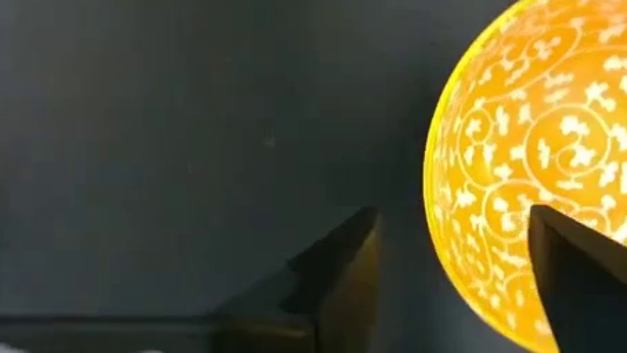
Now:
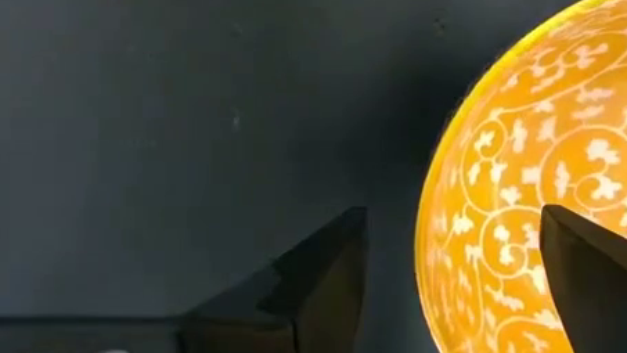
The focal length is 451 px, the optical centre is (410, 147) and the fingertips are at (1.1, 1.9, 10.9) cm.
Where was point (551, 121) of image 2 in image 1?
[527, 106]
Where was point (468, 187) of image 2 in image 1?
[466, 167]
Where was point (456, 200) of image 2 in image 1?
[457, 177]
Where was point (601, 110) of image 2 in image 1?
[566, 92]
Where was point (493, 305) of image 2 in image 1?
[500, 262]
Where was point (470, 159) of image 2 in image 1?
[464, 143]
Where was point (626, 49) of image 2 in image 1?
[575, 39]
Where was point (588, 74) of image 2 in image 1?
[550, 63]
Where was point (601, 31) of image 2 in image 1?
[549, 26]
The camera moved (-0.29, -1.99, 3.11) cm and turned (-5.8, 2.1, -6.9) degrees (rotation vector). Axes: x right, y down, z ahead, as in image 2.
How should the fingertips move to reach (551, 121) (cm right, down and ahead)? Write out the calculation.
Match in image 1: (527, 106)
Lens distortion: small
With the camera's turn undone = (527, 106) rotated by (5.8, -2.1, 6.9) degrees = (518, 74)
Parallax in y = 74 - 121 = -47 px
Pixels from centre = 74 - 147 = -73 px
Depth = (focal length * move down - pixels from centre * move ahead) / parallax = (451 * (-1.99) - (-73) * 3.11) / (-47) = (-897.49 - (-227.03)) / (-47) = -670.46 / (-47) = 14.3 cm
Right of the camera = (x - centre x) * depth / focal length = (551 - 410) * 14.3 / 451 = 4.5 cm
Down from the camera = (y - centre y) * depth / focal length = (121 - 147) * 14.3 / 451 = -0.8 cm
From the fingertips = (right, down, depth) - fingertips = (4.5, -0.8, 14.3) - (1.1, 1.9, 10.9) = (3.4, -2.7, 3.4) cm
Would closing now pinch that exact spot? no
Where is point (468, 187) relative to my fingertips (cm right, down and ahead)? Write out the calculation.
Match in image 1: (466, 167)
Lens distortion: small
With the camera's turn undone = (466, 167) rotated by (5.8, -2.1, 6.9) degrees = (449, 127)
Parallax in y = 127 - 187 = -60 px
Pixels from centre = 127 - 147 = -20 px
Depth = (focal length * move down - pixels from centre * move ahead) / parallax = (451 * (-1.99) - (-20) * 3.11) / (-60) = (-897.49 - (-62.2)) / (-60) = -835.29 / (-60) = 13.9 cm
Right of the camera = (x - centre x) * depth / focal length = (468 - 410) * 13.9 / 451 = 1.8 cm
Down from the camera = (y - centre y) * depth / focal length = (187 - 147) * 13.9 / 451 = 1.2 cm
From the fingertips = (right, down, depth) - fingertips = (1.8, 1.2, 13.9) - (1.1, 1.9, 10.9) = (0.7, -0.7, 3.0) cm
Would closing now pinch that exact spot? no
